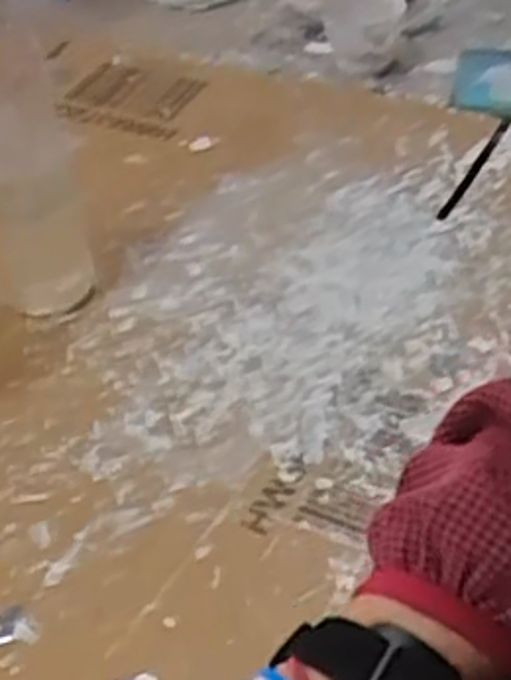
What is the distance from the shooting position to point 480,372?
59.0 cm

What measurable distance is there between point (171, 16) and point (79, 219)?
0.333 m

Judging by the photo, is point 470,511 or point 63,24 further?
point 63,24

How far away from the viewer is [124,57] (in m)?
0.898

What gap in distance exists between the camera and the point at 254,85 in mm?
858

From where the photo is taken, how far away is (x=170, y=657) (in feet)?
1.556

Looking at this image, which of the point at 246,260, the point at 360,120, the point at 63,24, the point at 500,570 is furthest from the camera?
the point at 63,24

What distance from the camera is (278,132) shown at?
79.9cm

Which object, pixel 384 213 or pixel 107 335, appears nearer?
pixel 107 335

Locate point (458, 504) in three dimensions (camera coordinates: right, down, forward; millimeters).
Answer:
(65, 53, 355)

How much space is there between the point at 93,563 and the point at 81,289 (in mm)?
211

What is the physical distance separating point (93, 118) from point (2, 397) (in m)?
0.308

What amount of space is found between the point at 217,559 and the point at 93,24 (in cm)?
62.5

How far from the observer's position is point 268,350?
0.623 m

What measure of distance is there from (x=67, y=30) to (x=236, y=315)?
448 mm

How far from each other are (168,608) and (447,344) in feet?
0.722

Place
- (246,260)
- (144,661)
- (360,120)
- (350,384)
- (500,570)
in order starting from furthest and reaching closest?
(360,120)
(246,260)
(350,384)
(144,661)
(500,570)

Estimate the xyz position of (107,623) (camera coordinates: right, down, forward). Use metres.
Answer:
(-0.067, 0.128, 0.490)

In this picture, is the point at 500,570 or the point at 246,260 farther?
the point at 246,260

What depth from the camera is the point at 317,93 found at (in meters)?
0.837

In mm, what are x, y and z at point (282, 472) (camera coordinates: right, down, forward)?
(13, 67, 551)

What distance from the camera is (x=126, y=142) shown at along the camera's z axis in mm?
810

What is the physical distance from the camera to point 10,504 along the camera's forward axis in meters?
0.550
